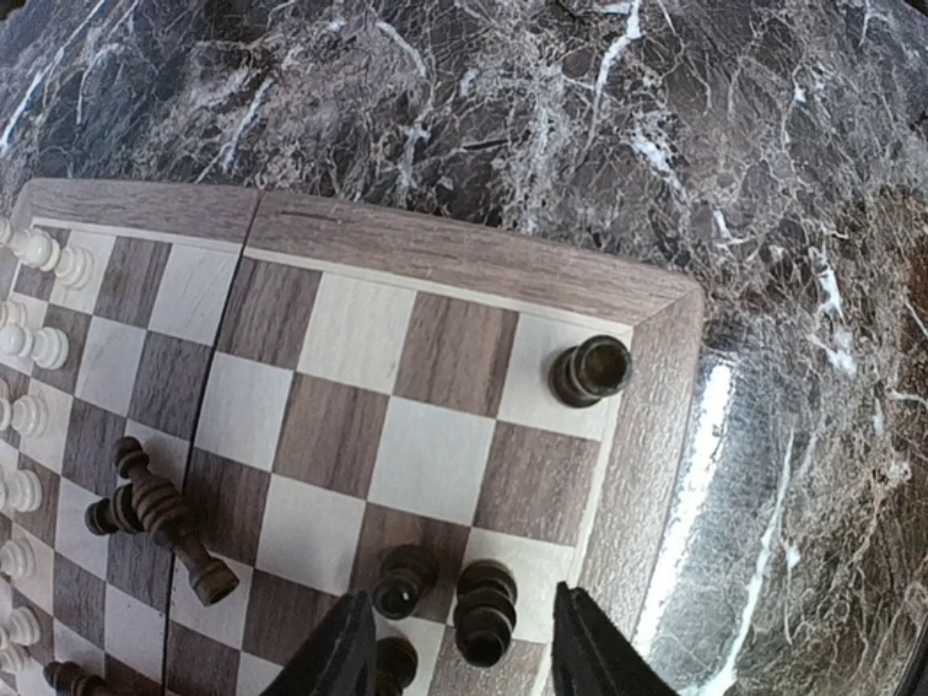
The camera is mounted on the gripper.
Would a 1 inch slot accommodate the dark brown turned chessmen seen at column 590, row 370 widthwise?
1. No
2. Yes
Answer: 2
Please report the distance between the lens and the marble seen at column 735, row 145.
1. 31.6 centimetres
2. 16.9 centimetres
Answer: 2
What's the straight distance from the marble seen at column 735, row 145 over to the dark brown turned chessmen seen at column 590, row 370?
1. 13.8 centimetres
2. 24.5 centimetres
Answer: 1
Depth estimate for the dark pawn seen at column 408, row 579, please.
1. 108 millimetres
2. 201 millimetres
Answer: 1
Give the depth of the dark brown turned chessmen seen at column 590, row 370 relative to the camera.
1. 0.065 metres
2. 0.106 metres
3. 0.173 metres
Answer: 2
